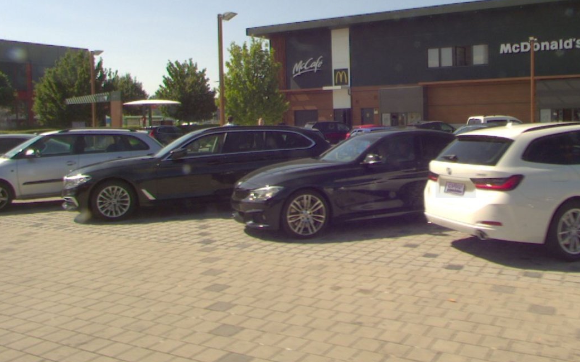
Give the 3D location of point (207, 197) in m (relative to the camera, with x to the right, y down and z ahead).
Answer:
(-1.41, 0.27, 9.79)

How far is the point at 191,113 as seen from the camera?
45979 mm

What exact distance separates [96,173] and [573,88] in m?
33.0

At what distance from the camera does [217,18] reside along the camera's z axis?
22332mm

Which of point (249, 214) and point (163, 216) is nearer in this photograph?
point (249, 214)

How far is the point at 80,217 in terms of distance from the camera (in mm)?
10035

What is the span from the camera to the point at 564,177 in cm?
555

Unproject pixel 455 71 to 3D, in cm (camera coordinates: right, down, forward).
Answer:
(1227, -774, 3894)

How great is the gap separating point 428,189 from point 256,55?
17941 mm

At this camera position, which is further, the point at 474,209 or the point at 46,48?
the point at 46,48

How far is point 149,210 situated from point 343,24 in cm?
3418

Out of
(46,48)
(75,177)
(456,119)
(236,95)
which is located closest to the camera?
(75,177)

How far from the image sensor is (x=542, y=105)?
114ft

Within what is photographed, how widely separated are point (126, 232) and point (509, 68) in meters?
34.5

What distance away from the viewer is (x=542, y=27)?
116 feet

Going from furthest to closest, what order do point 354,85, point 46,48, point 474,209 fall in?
point 46,48
point 354,85
point 474,209

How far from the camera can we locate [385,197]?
768 cm

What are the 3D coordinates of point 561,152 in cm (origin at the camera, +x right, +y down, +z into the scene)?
(303, -30, 581)

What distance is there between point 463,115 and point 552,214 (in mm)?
35455

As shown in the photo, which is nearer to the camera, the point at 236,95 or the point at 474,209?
the point at 474,209

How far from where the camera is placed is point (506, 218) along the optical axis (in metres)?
5.44

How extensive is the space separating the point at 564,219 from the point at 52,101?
37218 millimetres

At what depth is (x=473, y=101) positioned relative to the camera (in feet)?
126
